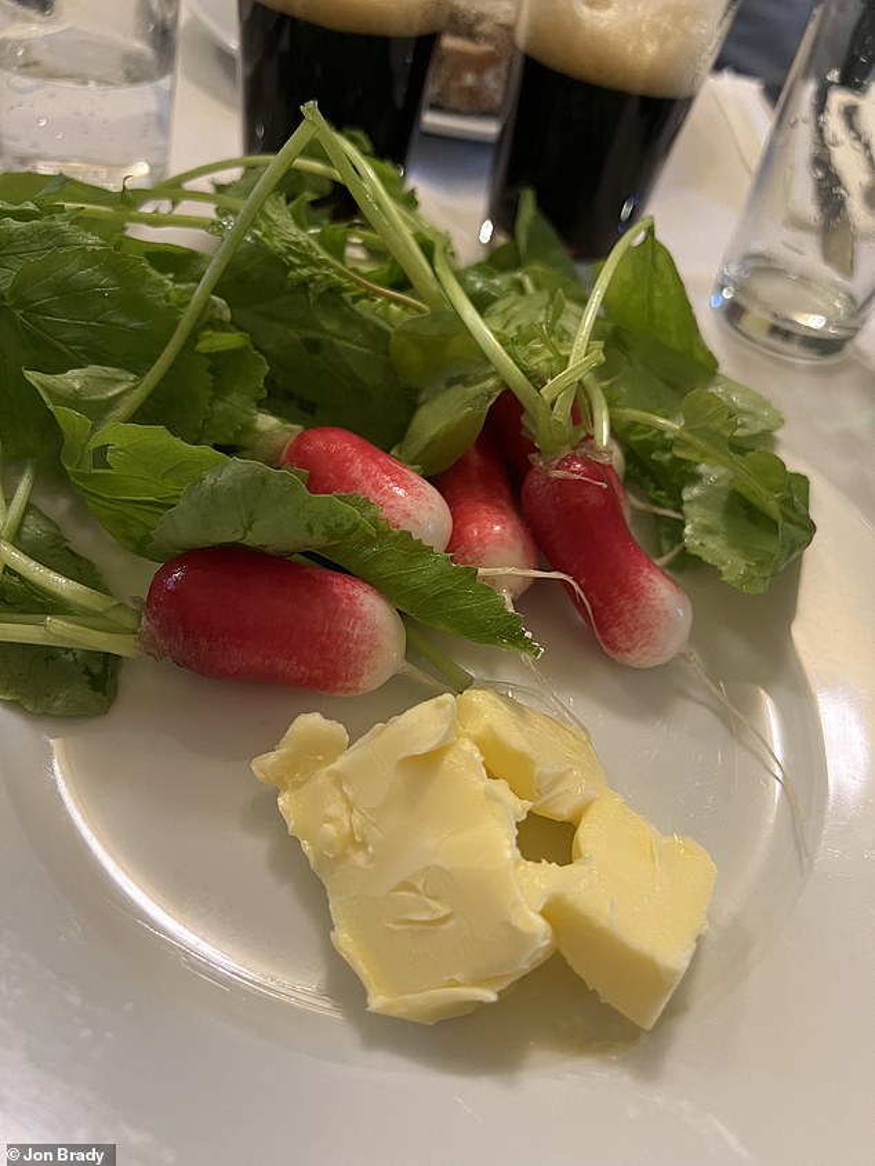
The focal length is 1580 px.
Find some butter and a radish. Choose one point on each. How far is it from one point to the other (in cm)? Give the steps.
Butter: at (472, 867), depth ≈ 26.1 cm
Radish: at (272, 621), depth ≈ 30.0 cm
Gap in the image plane ≈ 5.4 cm
Depth gap = 30.0 - 26.1 = 3.9 cm
Distance = √(gap in the image plane² + depth gap²) = √(5.4² + 3.9²) = 6.7 cm
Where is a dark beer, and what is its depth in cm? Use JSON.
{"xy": [583, 156], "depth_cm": 44.2}
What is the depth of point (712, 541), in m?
0.344
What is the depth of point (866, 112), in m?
0.413
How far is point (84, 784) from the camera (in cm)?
28.5
